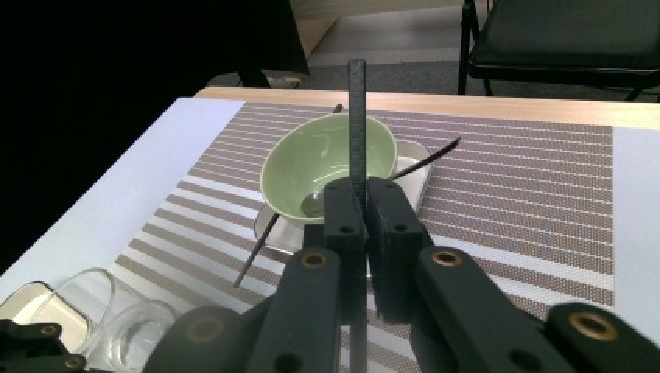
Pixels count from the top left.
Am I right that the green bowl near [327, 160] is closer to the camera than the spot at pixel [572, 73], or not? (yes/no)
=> yes
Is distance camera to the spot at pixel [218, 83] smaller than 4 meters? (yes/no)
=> yes
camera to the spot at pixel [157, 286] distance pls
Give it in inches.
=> That's 13.4 inches.
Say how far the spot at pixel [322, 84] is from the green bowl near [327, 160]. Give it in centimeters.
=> About 138.8 centimeters, straight-line.
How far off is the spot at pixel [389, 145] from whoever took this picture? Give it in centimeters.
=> Looks like 28.5 centimeters.
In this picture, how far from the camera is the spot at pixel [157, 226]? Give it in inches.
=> That's 15.7 inches.
